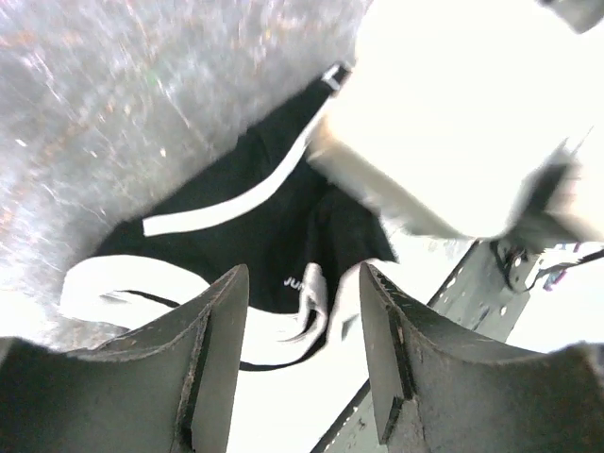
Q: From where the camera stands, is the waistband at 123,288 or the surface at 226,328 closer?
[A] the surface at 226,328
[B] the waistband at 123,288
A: [A]
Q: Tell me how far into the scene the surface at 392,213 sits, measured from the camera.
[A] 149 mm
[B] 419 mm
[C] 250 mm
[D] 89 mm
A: [D]
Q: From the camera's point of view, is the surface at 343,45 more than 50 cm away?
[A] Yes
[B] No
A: [B]
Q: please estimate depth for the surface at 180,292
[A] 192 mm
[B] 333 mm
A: [A]
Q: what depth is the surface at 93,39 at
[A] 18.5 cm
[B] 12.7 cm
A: [A]
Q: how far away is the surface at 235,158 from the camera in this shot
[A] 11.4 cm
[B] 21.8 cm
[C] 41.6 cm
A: [B]
